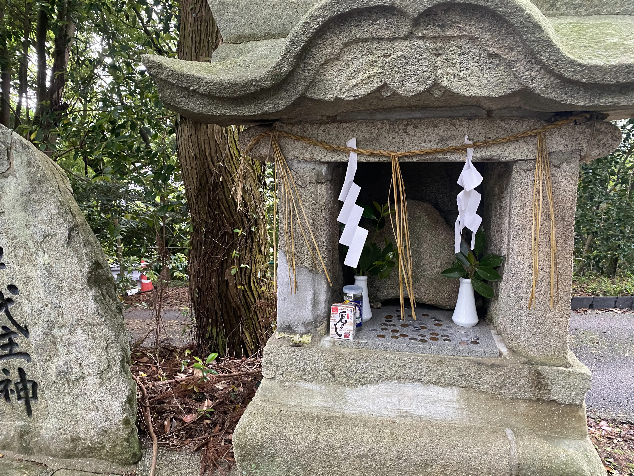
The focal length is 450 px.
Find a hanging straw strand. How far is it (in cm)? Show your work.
Pixel: (537, 221)
Edges: (542, 132), (551, 308)
Apparent span = √((551 − 542)² + (308 − 132)²) = 176 px
True span ≈ 36.2 cm
Distance = focal length × true span ÷ apparent span = 450 × 36.2 ÷ 176 = 92.6 cm
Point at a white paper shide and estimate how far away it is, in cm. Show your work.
Pixel: (352, 212)
Edges: (350, 140), (353, 266)
Apparent span = √((353 − 350)² + (266 − 140)²) = 126 px
True span ≈ 28.9 cm
Distance = focal length × true span ÷ apparent span = 450 × 28.9 ÷ 126 = 103.2 cm
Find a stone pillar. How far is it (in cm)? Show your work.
Pixel: (517, 264)
Edges: (527, 162), (534, 362)
Apparent span = √((534 − 527)² + (362 − 162)²) = 200 px
True span ≈ 43.1 cm
Distance = focal length × true span ÷ apparent span = 450 × 43.1 ÷ 200 = 97.0 cm
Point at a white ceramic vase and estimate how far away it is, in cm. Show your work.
Pixel: (366, 296)
Edges: (361, 276), (369, 320)
Apparent span = √((369 − 361)² + (320 − 276)²) = 45 px
True span ≈ 11.7 cm
Distance = focal length × true span ÷ apparent span = 450 × 11.7 ÷ 45 = 117.0 cm
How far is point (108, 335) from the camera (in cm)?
109.0
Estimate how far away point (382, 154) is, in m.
0.99
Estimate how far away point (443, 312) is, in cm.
123.3
